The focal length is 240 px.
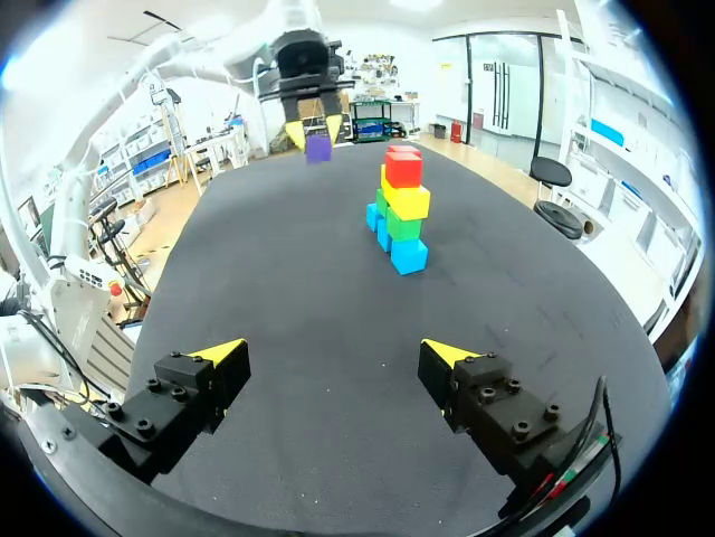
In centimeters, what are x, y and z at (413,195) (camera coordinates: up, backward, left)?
(6.3, -21.6, -6.9)

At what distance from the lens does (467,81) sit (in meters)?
2.962

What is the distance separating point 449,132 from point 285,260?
5.008 meters

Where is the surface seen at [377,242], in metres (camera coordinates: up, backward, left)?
(0.024, -0.305, -0.045)

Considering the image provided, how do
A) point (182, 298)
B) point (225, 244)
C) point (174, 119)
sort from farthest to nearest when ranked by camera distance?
point (174, 119)
point (225, 244)
point (182, 298)

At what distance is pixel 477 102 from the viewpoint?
3.083m

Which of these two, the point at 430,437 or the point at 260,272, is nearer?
the point at 430,437

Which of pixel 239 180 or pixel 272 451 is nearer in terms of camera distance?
pixel 272 451

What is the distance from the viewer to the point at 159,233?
79.81 inches

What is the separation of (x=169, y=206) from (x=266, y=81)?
10.602 feet

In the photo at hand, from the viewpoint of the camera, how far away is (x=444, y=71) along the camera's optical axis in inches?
125.82

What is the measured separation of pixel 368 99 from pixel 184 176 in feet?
11.714

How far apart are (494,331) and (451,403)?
160 mm

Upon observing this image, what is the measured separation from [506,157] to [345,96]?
2878 mm

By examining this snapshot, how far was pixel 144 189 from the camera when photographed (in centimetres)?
310.1

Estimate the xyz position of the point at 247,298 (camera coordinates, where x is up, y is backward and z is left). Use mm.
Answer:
(-42, -247, 106)

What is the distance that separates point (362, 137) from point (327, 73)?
3.908 m

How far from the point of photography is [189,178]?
11.126 ft

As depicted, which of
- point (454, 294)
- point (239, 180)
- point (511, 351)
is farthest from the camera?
point (239, 180)

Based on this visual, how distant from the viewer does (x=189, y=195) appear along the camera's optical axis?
2733mm

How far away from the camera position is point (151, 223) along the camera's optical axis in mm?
2266

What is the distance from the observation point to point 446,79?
3.301 metres

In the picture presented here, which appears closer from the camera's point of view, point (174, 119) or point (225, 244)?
point (225, 244)
